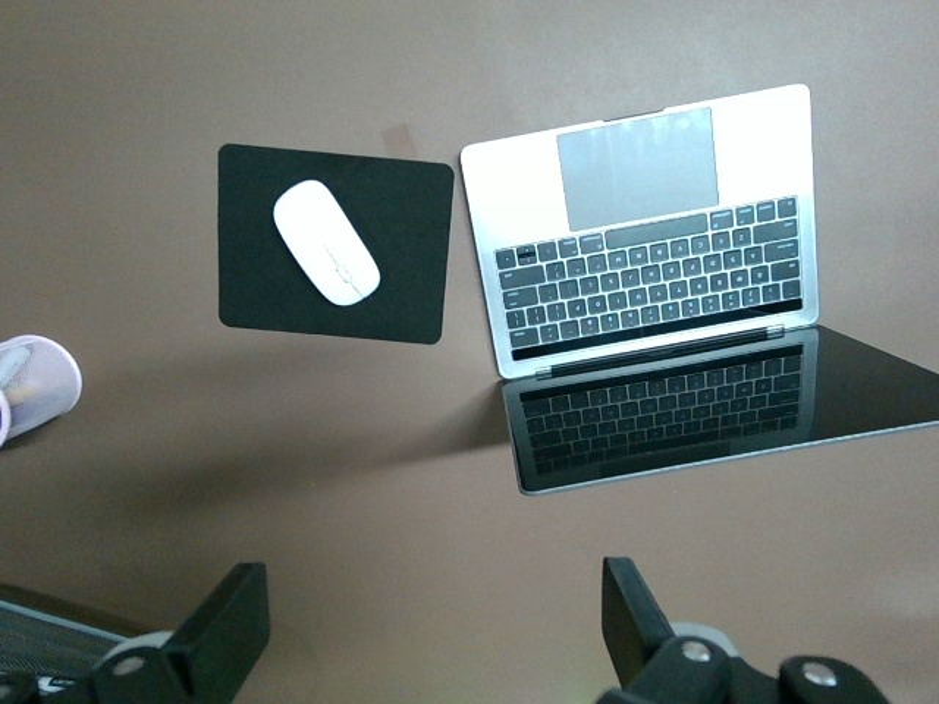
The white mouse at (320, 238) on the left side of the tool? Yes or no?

Yes.

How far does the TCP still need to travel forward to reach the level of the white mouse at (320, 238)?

The gripper's remaining advance to be level with the white mouse at (320, 238) is 33.7 centimetres.

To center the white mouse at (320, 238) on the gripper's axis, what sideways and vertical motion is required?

The in-plane displacement from the gripper axis to the white mouse at (320, 238) amounts to 12.2 centimetres to the left and 13.6 centimetres up.

